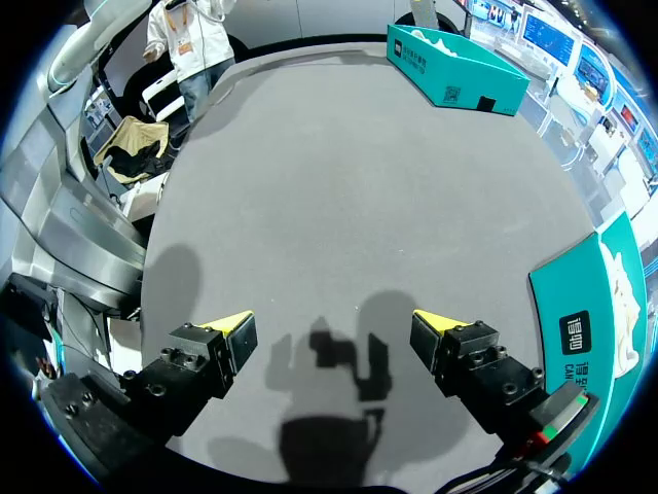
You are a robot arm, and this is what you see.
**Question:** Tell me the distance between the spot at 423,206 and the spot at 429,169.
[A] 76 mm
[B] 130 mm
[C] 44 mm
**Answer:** A

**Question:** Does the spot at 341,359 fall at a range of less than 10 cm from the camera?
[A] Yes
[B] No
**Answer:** B

